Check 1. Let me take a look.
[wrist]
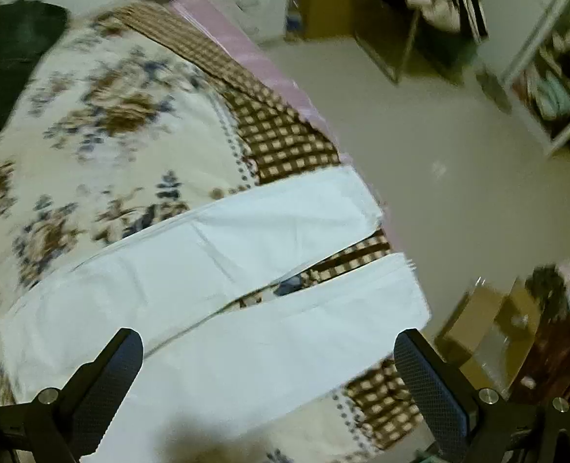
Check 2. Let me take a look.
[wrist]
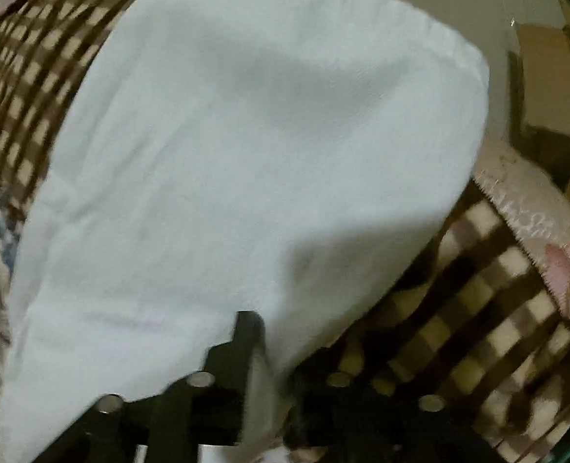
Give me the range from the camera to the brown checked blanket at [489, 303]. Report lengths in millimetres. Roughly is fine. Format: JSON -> {"estimate_mm": 124}
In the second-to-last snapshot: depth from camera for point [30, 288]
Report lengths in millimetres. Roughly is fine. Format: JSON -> {"estimate_mm": 527}
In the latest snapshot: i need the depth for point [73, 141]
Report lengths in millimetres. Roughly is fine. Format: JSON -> {"estimate_mm": 142}
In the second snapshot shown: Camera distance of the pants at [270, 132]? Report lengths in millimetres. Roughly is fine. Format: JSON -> {"estimate_mm": 121}
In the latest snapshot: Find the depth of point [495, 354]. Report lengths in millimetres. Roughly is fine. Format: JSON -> {"estimate_mm": 119}
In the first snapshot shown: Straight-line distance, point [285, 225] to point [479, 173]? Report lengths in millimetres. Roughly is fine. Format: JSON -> {"estimate_mm": 1599}
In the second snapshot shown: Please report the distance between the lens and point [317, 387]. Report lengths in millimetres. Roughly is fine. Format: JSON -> {"estimate_mm": 76}
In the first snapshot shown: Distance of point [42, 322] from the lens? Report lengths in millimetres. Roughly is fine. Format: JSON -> {"estimate_mm": 499}
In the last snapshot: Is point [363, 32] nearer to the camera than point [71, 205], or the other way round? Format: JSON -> {"estimate": "point [363, 32]"}
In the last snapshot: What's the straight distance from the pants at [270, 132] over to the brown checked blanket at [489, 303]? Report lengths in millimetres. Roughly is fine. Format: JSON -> {"estimate_mm": 136}
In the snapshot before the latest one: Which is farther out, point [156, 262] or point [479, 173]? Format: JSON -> {"estimate": "point [479, 173]"}
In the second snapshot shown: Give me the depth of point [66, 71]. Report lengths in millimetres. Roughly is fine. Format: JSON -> {"estimate_mm": 159}
